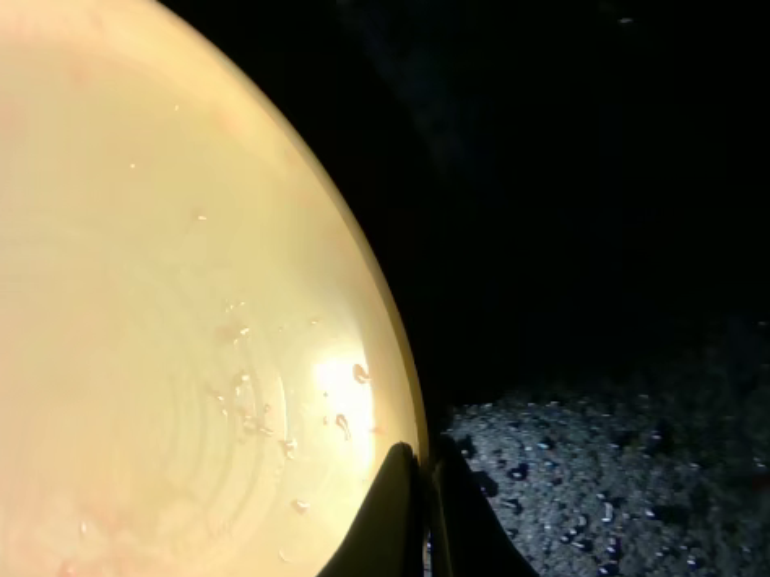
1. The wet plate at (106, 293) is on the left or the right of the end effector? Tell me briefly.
Going by the photo, left.
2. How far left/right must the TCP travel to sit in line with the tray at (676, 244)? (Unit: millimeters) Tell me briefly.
Something like 47 mm right.
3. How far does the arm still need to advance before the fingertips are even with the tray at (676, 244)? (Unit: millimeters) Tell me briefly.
It's 16 mm.
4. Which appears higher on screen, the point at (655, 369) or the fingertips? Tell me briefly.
In the photo, the point at (655, 369) appears higher than the fingertips.
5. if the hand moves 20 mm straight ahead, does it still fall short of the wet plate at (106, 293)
yes
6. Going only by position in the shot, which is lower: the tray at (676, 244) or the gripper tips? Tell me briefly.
The gripper tips are lower in the shot.
